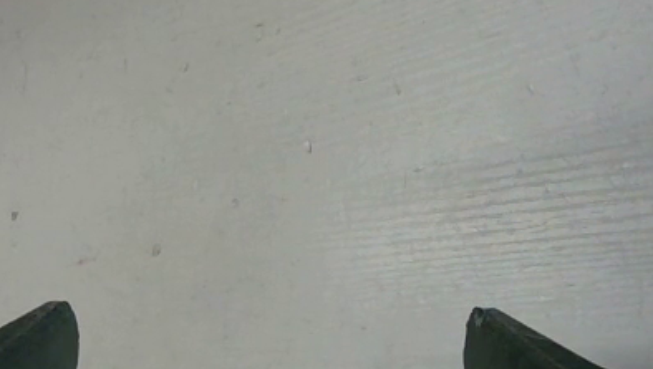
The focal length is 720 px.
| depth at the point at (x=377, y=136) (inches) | 10.1 |
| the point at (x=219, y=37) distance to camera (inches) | 11.7 |
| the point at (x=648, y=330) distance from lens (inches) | 8.2 |
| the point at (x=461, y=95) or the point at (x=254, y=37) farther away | point at (x=254, y=37) |
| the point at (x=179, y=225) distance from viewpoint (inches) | 11.5 |
